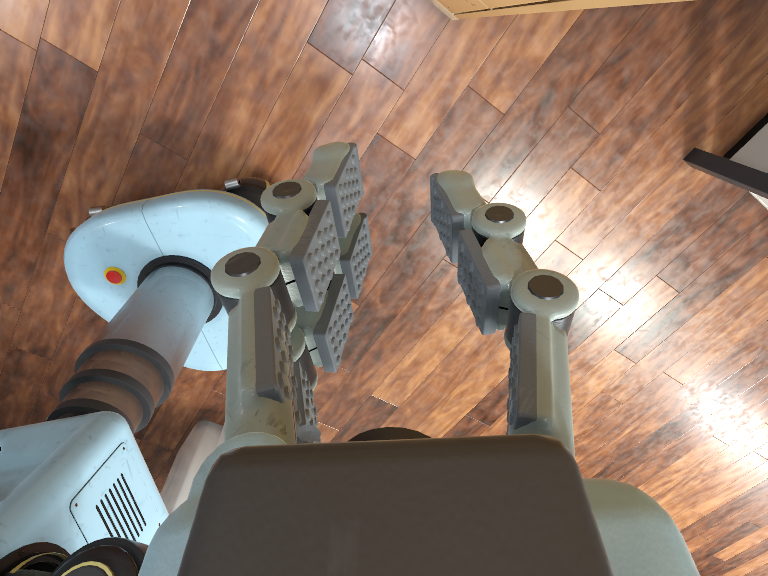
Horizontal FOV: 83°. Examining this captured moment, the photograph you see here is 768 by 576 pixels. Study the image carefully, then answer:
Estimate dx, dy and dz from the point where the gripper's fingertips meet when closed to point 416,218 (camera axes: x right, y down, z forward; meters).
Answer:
(0.089, -0.176, 1.113)

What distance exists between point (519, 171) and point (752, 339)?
1.145 meters

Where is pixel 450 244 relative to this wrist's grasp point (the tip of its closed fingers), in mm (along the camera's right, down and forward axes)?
(15, 12, -12)

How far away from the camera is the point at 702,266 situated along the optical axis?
1.396 meters

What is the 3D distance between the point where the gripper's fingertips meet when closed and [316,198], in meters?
0.035

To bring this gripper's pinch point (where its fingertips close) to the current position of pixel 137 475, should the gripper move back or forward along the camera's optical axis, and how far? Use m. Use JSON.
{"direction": "forward", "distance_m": 0.400}

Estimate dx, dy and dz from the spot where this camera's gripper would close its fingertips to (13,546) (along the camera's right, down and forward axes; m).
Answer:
(-0.327, 0.250, 0.233)

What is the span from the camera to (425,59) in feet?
3.432

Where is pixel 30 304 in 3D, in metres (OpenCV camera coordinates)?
(-1.086, 0.051, 1.332)

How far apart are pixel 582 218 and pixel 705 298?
1.900 ft

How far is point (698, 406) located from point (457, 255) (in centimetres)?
208.3

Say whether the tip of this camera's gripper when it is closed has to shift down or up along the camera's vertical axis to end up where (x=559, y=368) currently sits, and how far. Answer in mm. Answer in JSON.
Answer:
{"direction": "down", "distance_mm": 42}

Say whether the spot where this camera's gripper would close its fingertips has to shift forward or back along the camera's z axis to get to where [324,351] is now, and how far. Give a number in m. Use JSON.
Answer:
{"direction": "back", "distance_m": 0.025}

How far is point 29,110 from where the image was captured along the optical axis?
3.464 feet

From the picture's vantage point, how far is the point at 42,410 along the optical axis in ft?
5.108

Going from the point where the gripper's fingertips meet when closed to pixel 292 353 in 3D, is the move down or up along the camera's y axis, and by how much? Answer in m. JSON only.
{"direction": "down", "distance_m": 0.040}

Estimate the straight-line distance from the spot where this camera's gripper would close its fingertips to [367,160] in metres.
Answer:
1.068

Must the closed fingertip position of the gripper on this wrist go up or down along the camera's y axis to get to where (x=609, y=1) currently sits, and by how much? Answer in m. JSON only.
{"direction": "up", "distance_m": 0.218}

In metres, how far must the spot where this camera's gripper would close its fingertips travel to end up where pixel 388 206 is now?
1.109

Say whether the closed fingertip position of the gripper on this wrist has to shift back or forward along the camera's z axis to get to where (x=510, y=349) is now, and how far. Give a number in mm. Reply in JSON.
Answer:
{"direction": "back", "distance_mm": 39}
